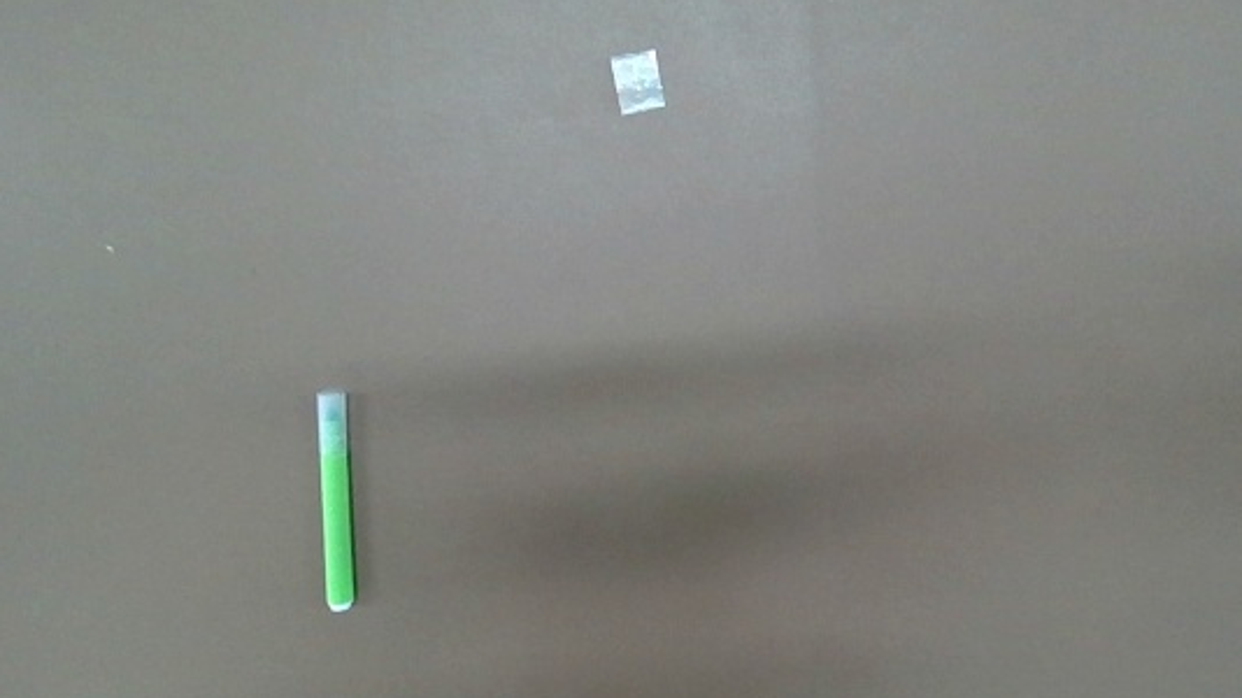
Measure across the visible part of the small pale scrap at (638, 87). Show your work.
True span: about 2.8 cm
Edges: (632, 55), (643, 110)
Span in pixels = sqrt((643 - 632)^2 + (110 - 55)^2) = 56 px
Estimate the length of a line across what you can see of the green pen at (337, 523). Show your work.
True span: about 13.3 cm
Edges: (331, 391), (341, 610)
Span in pixels = sqrt((341 - 331)^2 + (610 - 391)^2) = 219 px
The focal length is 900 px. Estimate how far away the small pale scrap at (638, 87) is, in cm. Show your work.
Depth = focal length * true span / span in pixels = 900 * 2.8 / 56 = 45.0 cm
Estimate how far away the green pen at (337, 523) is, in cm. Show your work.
Depth = focal length * true span / span in pixels = 900 * 13.3 / 219 = 54.7 cm
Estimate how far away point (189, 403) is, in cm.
51.1
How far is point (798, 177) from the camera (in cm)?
48.3
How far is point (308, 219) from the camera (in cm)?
48.6
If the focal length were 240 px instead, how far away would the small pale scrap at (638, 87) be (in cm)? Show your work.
Depth = focal length * true span / span in pixels = 240 * 2.8 / 56 = 12.0 cm
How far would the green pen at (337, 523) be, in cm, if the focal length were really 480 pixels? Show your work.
Depth = focal length * true span / span in pixels = 480 * 13.3 / 219 = 29.2 cm
